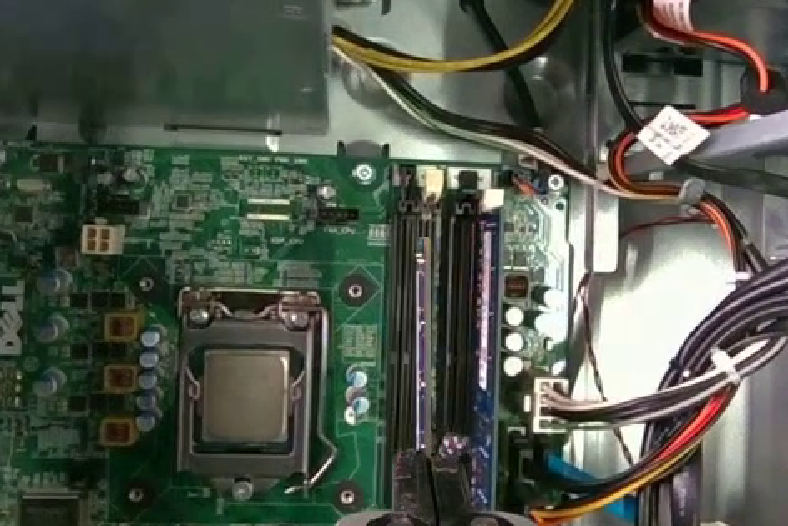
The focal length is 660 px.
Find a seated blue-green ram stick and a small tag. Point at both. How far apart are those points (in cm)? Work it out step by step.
Seated blue-green ram stick: at (488, 309), depth: about 22.8 cm
Small tag: at (668, 132), depth: about 18.1 cm
Gap across the image: about 6.9 cm
Depth gap = 22.8 - 18.1 = 4.7 cm
Distance = sqrt(gap across the image^2 + depth gap^2) = sqrt(6.9^2 + 4.7^2) = 8.3 cm
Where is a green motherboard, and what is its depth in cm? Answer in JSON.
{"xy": [42, 229], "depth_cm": 23.5}
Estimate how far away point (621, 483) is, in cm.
20.1
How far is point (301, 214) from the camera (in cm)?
24.3
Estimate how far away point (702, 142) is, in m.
0.183
